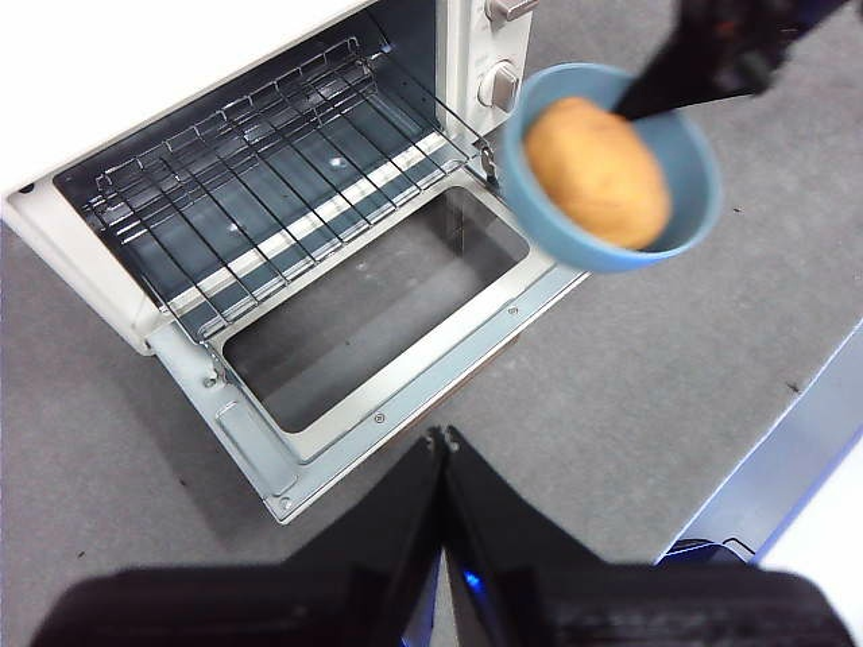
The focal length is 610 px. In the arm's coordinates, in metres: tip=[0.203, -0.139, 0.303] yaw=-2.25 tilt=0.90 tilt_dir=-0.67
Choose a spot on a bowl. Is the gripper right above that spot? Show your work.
Bowl: pixel (682, 161)
Going straight down, the gripper lands at: (457, 620)
Error right in the picture ≈ 0.137 m
Error up in the picture ≈ 0.225 m
Picture right, in the arm's axes = (cos(yaw), sin(yaw)) = (cos(-2.25), sin(-2.25)) = (-0.628, -0.778)
Picture up, in the arm's axes = (-sin(yaw), cos(yaw)) = (0.778, -0.628)
Move = error right × picture right + error up × picture up = 0.137 × (-0.628, -0.778) + 0.225 × (0.778, -0.628) = (0.089, -0.248) m
Target = tip + move = (0.203, -0.139) + (0.089, -0.248) = (0.292, -0.387) m
Distance to move = √(0.089² + (-0.248)²) = 0.263 m
Lined up (within 0.02 m)? 0.263 ≥ 0.02, so no
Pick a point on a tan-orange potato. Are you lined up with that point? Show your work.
Tan-orange potato: pixel (595, 171)
Going straight down, the gripper lands at: (457, 620)
Error right in the picture ≈ 0.077 m
Error up in the picture ≈ 0.191 m
Picture right, in the arm's axes = (cos(yaw), sin(yaw)) = (cos(-2.25), sin(-2.25)) = (-0.628, -0.778)
Picture up, in the arm's axes = (-sin(yaw), cos(yaw)) = (0.778, -0.628)
Move = error right × picture right + error up × picture up = 0.077 × (-0.628, -0.778) + 0.191 × (0.778, -0.628) = (0.100, -0.180) m
Target = tip + move = (0.203, -0.139) + (0.100, -0.180) = (0.303, -0.319) m
Distance to move = √(0.100² + (-0.180)²) = 0.206 m
Lined up (within 0.02 m)? 0.206 ≥ 0.02, so no
